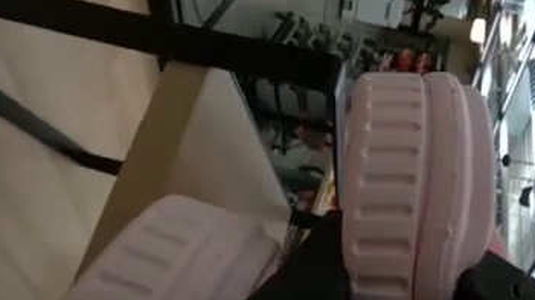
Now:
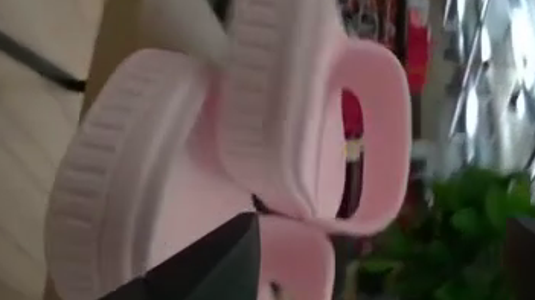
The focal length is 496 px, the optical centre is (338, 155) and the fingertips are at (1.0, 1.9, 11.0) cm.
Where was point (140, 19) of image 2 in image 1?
[179, 158]
